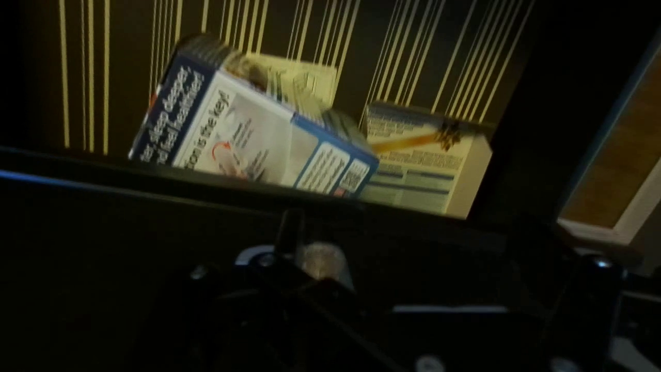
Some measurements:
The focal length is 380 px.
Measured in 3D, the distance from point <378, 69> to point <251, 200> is 249mm.
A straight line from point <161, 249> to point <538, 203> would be 416mm long.
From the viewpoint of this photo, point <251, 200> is 267mm away.
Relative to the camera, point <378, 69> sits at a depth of 436mm.
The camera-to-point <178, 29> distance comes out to 387mm.
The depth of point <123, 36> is 383mm.
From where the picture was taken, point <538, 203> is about 459mm away.
